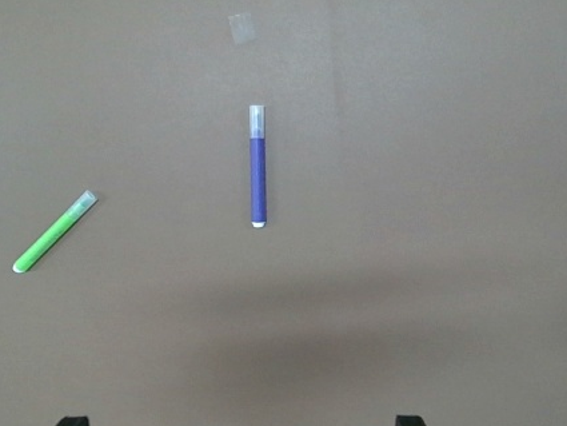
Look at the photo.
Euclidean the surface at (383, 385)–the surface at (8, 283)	18.0 in
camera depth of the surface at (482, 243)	22.1 in
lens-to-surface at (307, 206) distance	22.5 in
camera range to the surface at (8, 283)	23.9 in
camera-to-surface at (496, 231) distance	22.0 in
